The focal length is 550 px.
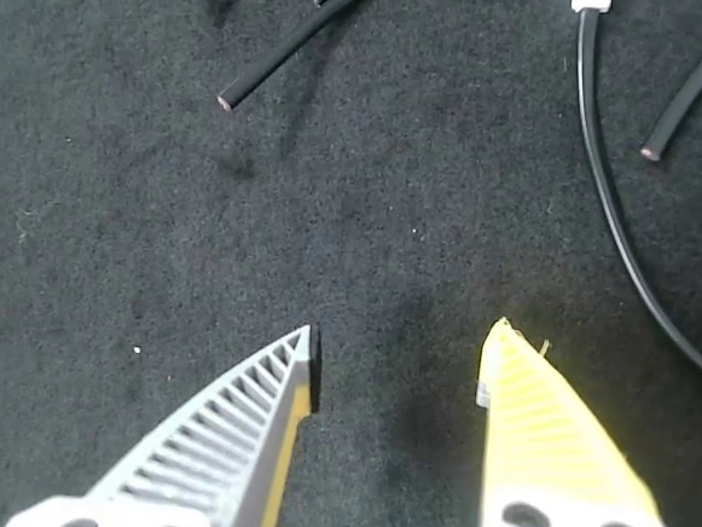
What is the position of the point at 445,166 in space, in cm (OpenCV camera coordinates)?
(2.7, -2.7, 15.5)

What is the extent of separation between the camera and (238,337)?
0.533ft

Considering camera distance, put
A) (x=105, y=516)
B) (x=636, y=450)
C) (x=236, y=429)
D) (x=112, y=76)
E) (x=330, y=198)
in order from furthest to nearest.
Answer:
1. (x=112, y=76)
2. (x=330, y=198)
3. (x=636, y=450)
4. (x=236, y=429)
5. (x=105, y=516)

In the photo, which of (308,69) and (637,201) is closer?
(637,201)

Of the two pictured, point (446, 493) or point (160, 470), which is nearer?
point (160, 470)

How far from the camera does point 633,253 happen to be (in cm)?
13.9

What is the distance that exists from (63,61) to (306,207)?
0.113 metres

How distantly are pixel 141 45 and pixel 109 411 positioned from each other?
0.124 meters

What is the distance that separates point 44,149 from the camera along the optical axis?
0.194 meters

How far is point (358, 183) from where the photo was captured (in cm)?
16.1

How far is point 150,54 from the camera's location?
18.9cm

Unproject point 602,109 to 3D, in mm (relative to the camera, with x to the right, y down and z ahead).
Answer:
(67, -41, 147)

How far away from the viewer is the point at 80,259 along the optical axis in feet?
0.597

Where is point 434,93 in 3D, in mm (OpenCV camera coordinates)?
(24, -49, 160)

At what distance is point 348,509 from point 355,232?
75 mm

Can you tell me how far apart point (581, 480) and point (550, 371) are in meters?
0.027

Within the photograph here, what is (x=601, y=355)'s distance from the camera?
0.137 meters

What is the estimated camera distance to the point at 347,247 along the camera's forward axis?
6.25 inches

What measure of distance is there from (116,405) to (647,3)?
0.191m

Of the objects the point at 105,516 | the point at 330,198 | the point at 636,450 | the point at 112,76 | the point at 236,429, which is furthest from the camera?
the point at 112,76

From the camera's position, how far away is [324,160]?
0.543 feet

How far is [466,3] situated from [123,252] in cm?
13.1

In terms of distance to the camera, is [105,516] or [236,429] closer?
[105,516]
